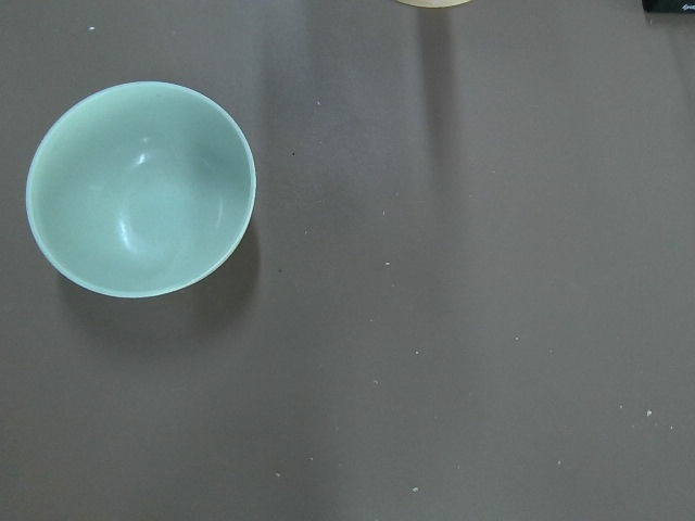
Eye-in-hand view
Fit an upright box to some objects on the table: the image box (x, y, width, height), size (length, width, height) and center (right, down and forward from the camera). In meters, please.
light green bowl: [26, 81, 230, 216], [0.133, 0.129, 0.053], [-0.126, -0.041, 0.330] m

